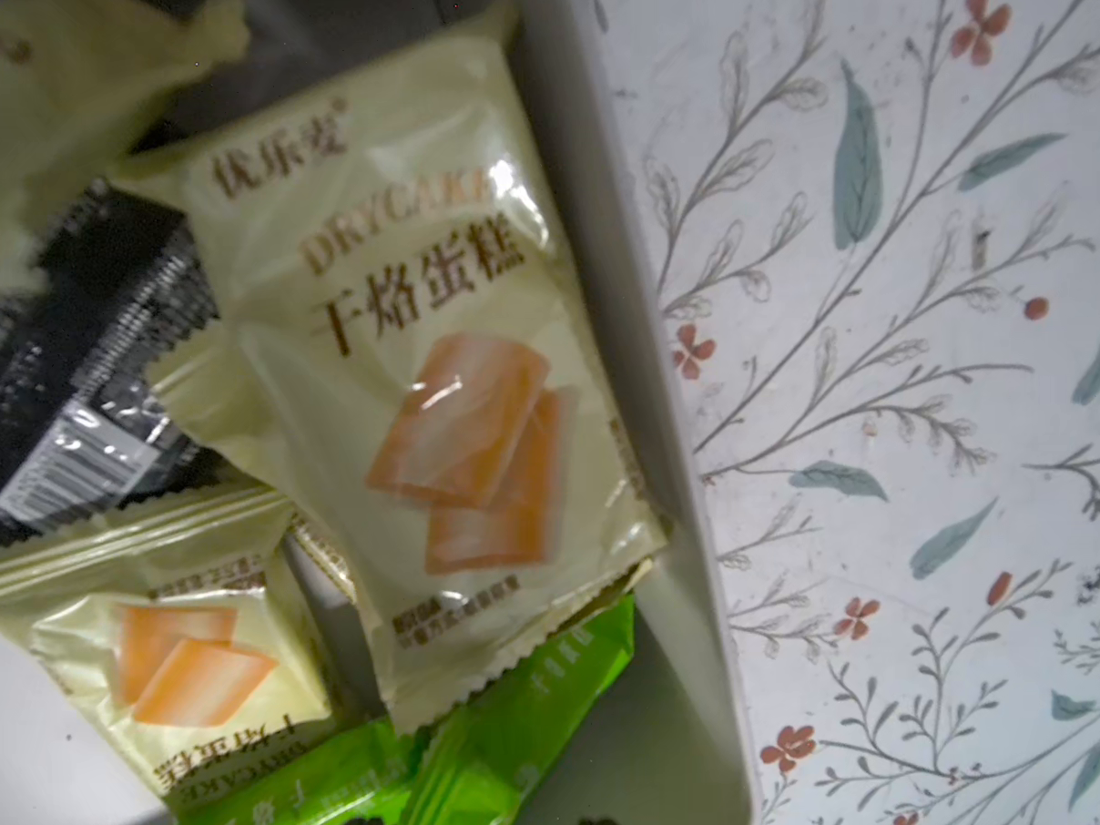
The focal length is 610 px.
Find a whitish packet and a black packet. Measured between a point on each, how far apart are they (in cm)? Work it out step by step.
Whitish packet: pixel (389, 374), depth ≈ 8.0 cm
Black packet: pixel (6, 432), depth ≈ 9.7 cm
Offset across the image ≈ 6.4 cm
Depth offset = 9.7 - 8.0 = 1.7 cm
Distance = sqrt(offset across the image^2 + depth offset^2) = sqrt(6.4^2 + 1.7^2) = 6.6 cm
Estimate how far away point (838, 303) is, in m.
0.15
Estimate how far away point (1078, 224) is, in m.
0.16
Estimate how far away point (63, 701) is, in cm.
13.4
